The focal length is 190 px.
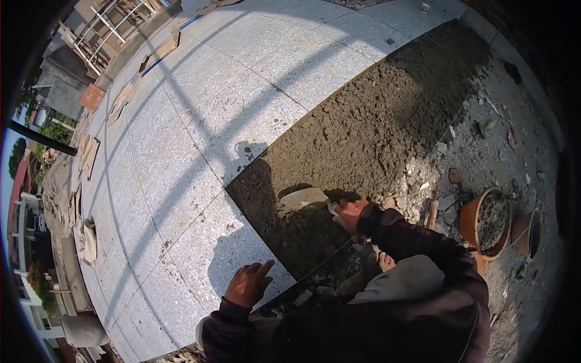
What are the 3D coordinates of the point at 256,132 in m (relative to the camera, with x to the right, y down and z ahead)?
(-0.108, -0.226, 0.637)

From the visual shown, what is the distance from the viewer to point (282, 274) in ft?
1.802

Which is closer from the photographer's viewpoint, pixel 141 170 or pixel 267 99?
pixel 267 99

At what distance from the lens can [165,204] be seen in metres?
0.699

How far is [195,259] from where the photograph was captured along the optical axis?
24.73 inches

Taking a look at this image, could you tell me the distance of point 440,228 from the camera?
0.472 m

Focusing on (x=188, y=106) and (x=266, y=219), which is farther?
(x=188, y=106)

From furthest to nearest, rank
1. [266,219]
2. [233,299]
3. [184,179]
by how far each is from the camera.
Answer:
[184,179] → [266,219] → [233,299]

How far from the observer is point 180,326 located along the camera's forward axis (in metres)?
0.619

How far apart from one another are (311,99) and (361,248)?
53.8 centimetres

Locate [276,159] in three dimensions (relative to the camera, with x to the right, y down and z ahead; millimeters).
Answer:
(-34, -123, 631)

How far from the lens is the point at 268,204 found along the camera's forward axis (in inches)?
24.24

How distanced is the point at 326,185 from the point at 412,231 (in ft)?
1.002

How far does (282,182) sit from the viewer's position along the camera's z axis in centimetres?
60.2

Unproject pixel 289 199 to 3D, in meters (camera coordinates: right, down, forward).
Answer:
(0.009, 0.012, 0.552)

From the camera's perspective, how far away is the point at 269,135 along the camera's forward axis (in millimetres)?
623

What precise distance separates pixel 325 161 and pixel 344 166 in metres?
0.063

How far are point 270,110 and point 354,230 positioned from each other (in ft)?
1.662

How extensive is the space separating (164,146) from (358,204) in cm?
88.1

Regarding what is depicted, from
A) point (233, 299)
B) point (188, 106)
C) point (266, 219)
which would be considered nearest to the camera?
point (233, 299)

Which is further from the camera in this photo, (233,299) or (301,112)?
(301,112)

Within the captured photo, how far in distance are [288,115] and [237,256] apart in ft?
1.707

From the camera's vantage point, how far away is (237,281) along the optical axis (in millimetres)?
342
